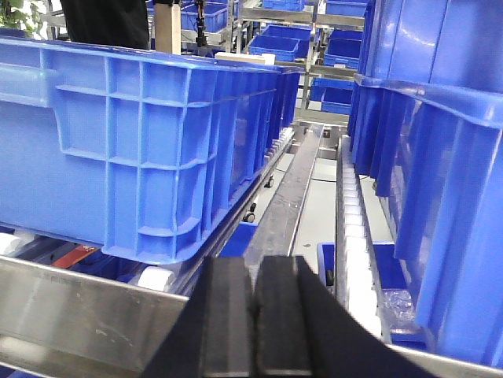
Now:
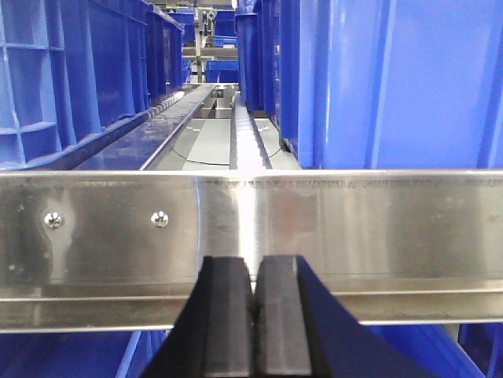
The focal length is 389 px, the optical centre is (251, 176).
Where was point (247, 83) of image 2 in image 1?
[359, 146]
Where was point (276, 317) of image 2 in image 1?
moved
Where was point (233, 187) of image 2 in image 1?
hidden
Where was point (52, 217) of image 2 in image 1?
hidden
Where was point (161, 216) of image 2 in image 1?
hidden
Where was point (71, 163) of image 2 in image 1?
[203, 247]
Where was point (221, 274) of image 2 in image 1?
on the gripper
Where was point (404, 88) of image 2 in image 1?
out of view
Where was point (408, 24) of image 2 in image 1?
out of view
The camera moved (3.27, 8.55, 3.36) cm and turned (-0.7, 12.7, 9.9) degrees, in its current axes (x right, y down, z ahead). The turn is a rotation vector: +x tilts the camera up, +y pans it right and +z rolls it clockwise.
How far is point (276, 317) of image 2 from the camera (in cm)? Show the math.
Match in image 1: it moved, so can't triangulate
Depth ≈ 8.6 cm
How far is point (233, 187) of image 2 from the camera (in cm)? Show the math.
Match in image 1: hidden, so can't triangulate
Depth ≈ 22.3 cm
